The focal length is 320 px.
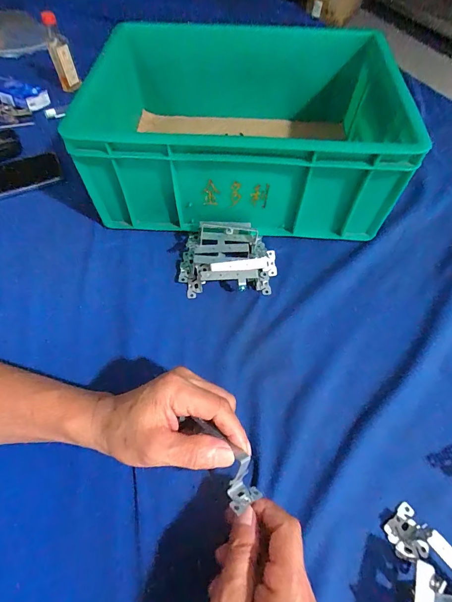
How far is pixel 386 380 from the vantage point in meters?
0.35

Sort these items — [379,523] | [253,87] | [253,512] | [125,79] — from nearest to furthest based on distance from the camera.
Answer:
[253,512], [379,523], [125,79], [253,87]

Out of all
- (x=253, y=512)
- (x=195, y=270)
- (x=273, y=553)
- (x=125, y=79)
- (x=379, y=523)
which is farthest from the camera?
(x=125, y=79)

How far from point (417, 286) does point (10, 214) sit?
575 millimetres

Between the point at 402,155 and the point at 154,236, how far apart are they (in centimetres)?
31.6

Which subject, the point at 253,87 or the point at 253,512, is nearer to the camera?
the point at 253,512

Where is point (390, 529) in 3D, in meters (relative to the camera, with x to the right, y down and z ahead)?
(0.144, 0.200, 0.281)

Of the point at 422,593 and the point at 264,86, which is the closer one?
the point at 422,593

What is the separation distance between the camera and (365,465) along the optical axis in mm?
305

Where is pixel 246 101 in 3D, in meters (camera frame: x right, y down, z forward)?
(0.037, -0.355, 0.571)

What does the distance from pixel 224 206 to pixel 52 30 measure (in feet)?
1.45

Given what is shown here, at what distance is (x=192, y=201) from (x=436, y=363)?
1.135 ft

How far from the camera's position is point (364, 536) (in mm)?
279

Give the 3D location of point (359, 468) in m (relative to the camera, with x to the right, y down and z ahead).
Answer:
(0.126, 0.158, 0.303)

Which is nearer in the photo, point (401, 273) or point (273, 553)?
point (273, 553)

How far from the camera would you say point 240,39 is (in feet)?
1.46

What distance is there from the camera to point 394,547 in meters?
0.27

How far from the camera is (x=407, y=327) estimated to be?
38.1cm

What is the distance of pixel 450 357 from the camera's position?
360 millimetres

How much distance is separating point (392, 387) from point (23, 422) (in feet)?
1.17

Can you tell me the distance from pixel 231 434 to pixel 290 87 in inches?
22.76

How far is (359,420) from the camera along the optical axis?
0.33 m

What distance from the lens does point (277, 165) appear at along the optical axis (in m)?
0.37
